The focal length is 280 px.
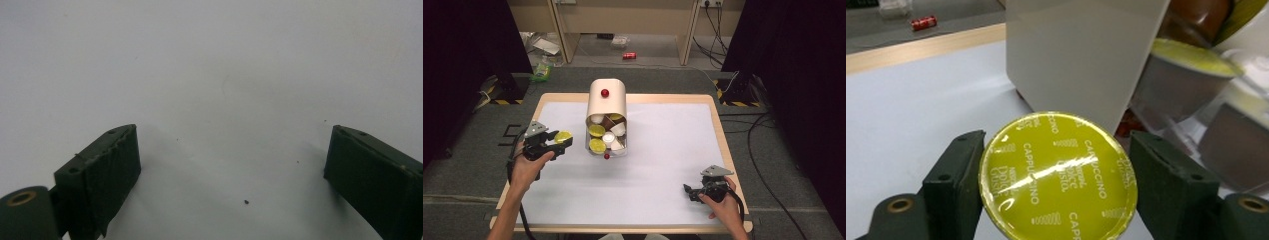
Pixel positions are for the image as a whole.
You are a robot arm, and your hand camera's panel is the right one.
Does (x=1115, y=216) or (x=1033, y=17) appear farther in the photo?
(x=1033, y=17)

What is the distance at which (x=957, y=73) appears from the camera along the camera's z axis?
0.34 meters

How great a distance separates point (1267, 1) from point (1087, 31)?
0.347 feet

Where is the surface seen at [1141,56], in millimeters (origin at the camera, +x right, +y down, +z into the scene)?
(41, -32, 145)

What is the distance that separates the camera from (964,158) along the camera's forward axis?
0.08 m

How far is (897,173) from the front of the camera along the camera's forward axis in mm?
233

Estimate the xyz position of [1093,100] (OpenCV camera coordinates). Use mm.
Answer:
(23, -13, 191)

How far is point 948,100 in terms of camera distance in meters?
0.30

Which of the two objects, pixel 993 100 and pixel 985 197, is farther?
pixel 993 100

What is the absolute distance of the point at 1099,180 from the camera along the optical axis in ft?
0.30

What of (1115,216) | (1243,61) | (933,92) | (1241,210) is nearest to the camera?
(1241,210)

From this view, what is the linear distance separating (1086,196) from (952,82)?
280 mm

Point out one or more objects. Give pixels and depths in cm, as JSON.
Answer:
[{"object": "yellow cappuccino capsule", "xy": [1057, 184], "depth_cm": 8.9}]

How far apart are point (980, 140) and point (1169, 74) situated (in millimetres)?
102

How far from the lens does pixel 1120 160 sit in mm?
96

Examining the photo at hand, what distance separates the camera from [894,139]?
0.26 meters

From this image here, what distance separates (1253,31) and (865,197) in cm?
29.6

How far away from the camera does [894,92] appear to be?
0.30m
